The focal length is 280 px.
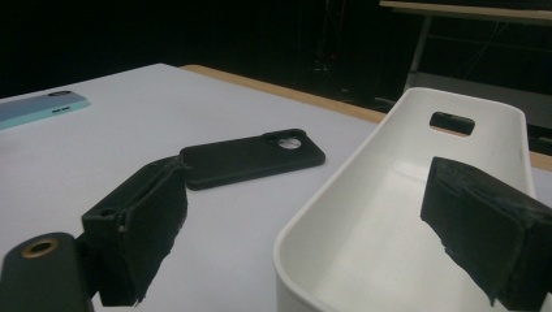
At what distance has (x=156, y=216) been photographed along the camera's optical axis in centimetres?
7.4

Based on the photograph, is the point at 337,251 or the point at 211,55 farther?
the point at 211,55

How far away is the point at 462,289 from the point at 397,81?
2.001m

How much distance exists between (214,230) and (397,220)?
16.7 cm

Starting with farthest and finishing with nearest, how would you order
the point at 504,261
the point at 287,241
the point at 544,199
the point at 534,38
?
the point at 534,38, the point at 544,199, the point at 287,241, the point at 504,261

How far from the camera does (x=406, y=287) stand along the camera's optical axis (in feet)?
0.667

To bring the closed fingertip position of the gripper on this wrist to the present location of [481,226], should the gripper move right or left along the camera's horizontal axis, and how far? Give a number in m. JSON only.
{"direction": "right", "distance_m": 0.041}

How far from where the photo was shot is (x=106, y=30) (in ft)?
3.575

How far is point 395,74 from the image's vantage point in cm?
195.1

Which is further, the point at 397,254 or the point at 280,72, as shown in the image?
the point at 280,72

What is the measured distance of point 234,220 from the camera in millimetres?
257

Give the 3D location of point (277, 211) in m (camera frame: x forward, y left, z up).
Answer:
(0.268, -0.002, -0.053)

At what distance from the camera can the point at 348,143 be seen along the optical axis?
381 millimetres

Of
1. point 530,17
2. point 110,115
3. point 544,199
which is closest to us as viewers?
point 544,199

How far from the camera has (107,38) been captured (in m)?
1.106

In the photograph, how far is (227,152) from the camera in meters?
0.334

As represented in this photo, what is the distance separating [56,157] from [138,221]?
34.8cm

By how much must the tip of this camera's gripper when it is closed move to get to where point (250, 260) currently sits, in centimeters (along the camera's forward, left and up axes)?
(10.9, 2.8, -7.6)

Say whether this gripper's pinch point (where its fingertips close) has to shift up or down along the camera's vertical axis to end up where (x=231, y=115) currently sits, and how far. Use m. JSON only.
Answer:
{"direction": "up", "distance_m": 0.070}

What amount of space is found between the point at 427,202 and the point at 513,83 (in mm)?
1906

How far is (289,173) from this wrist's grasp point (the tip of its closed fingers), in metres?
0.208

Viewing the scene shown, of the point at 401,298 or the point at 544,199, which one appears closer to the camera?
the point at 401,298

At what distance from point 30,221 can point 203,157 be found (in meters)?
0.164

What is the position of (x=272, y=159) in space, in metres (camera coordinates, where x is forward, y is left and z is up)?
(0.325, 0.003, -0.005)

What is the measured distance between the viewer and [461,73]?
5.298 feet

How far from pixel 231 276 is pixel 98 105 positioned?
0.398m

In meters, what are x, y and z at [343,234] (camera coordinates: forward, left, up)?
(0.228, -0.055, -0.064)
